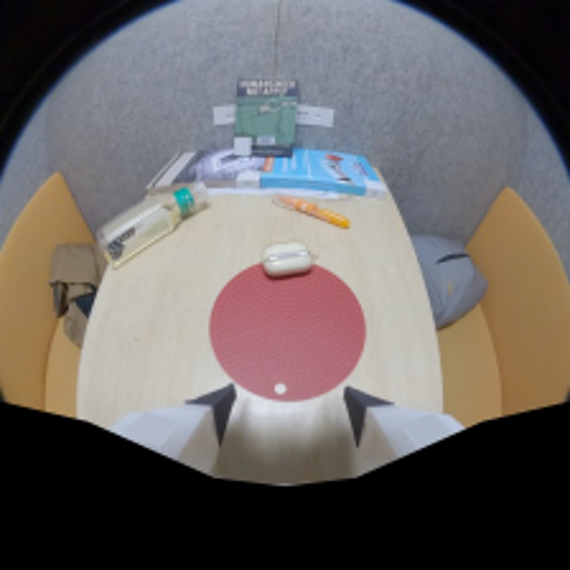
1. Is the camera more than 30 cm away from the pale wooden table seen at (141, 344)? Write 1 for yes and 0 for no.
0
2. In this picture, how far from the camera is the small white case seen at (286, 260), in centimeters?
26.0 cm
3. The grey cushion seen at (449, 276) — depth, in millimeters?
460 mm
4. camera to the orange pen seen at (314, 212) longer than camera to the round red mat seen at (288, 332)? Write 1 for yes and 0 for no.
1
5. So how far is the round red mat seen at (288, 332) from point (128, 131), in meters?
0.690 m
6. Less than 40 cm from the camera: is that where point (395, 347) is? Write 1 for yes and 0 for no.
1
